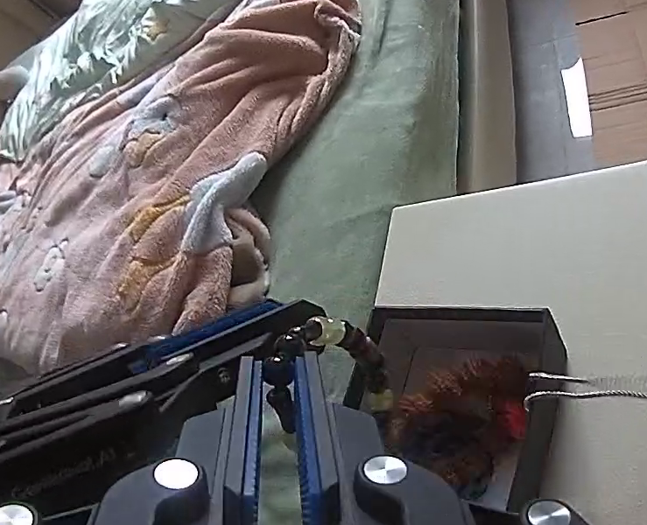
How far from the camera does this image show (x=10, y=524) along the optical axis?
62 mm

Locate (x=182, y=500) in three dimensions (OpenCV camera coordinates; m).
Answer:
(-0.020, 0.036, 0.073)

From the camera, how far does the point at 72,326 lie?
0.480m

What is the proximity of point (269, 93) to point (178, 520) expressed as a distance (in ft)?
1.832

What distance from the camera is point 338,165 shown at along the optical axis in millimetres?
508

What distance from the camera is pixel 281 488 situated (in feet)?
1.141

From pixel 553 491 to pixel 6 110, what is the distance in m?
1.678

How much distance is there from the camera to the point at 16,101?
1334mm

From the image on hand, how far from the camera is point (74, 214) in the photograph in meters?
0.636

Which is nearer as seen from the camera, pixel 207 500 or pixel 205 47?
pixel 207 500

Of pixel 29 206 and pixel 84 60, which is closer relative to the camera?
pixel 29 206

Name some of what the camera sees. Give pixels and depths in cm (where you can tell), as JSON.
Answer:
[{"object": "brown seed bracelet", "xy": [458, 397]}, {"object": "dark-and-green beaded strand", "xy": [366, 353]}, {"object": "open dark box", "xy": [545, 332], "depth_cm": 24.3}]

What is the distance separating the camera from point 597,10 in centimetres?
99.7

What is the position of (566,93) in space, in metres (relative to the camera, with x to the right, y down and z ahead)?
(0.489, -0.325, 0.956)

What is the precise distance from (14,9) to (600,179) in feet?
8.733

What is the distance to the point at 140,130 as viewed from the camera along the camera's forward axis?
0.600 m

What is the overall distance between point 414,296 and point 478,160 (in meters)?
0.341

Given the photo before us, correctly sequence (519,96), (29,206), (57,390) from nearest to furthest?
(57,390), (29,206), (519,96)
